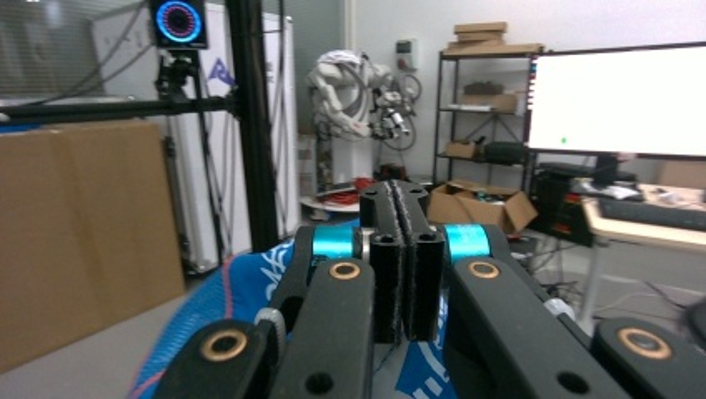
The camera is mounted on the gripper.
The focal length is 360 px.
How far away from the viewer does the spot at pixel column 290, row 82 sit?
About 83.9 in.

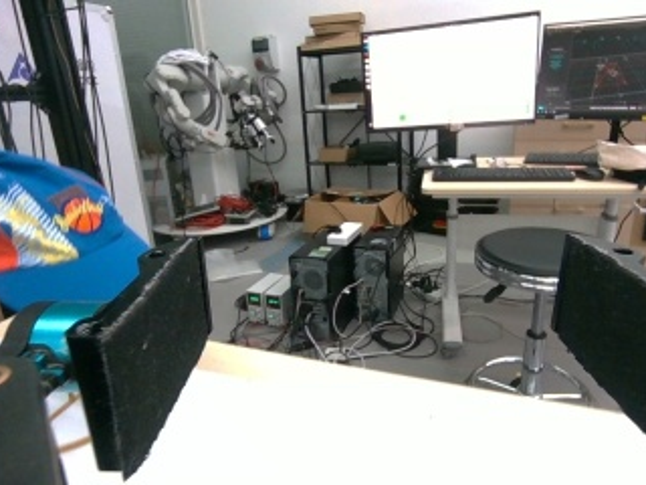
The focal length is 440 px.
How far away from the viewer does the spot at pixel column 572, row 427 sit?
About 15.6 in.

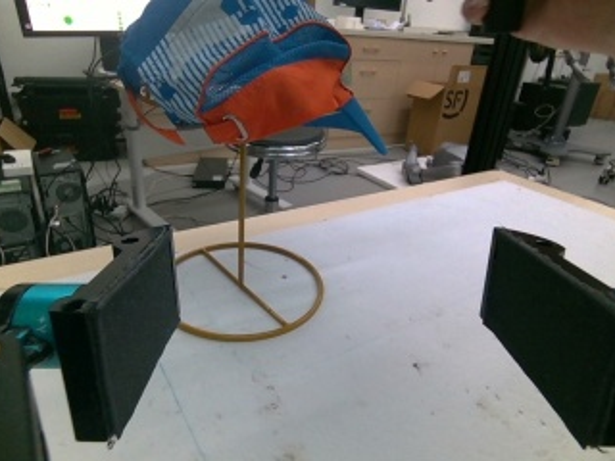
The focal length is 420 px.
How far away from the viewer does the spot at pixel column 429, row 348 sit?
About 13.7 in.

